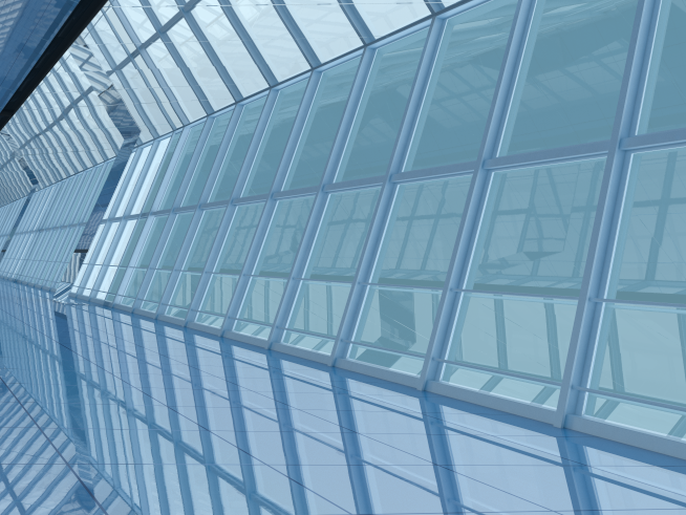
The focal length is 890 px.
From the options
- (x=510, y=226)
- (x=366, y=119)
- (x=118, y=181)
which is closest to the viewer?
(x=118, y=181)

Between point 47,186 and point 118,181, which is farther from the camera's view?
point 47,186

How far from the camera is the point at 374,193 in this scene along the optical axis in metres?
37.2

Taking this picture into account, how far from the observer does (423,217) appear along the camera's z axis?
39096 mm

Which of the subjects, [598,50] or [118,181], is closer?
[118,181]

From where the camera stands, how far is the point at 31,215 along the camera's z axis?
39623mm

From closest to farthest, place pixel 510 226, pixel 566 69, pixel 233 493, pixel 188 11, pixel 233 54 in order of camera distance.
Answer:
pixel 233 493
pixel 188 11
pixel 233 54
pixel 510 226
pixel 566 69

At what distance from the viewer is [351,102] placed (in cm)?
1345

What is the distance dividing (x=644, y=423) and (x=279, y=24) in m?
40.9

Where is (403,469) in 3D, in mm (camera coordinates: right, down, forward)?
(302, 1052, 5227)

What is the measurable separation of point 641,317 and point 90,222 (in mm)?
32517

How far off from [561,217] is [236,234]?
18.6 meters

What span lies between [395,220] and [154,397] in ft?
102

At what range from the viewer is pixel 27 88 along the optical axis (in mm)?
14705

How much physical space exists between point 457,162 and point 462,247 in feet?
106

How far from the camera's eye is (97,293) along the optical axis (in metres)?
22.2

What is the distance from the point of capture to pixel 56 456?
4687 mm

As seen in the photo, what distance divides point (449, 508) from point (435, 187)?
35.9m

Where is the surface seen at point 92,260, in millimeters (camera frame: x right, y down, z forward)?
(-6054, 98, 22108)

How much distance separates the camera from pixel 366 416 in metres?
7.10

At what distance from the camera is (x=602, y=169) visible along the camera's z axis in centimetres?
4724

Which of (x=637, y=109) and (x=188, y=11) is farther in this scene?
(x=188, y=11)

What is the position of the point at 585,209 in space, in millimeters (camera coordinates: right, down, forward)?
(12013, -2513, 46307)
